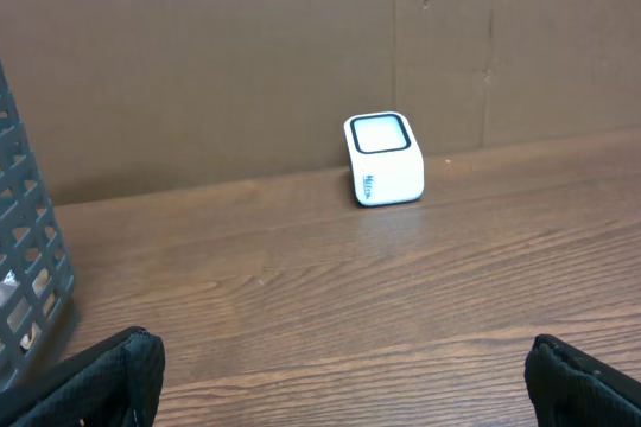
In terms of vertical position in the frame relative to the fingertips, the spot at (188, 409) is further down.
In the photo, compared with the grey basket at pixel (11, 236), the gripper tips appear lower.
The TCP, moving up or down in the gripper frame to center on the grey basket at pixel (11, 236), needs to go 5.9 cm down.
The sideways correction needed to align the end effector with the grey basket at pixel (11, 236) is 22.9 cm left.
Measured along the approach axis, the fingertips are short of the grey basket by 16.0 cm.
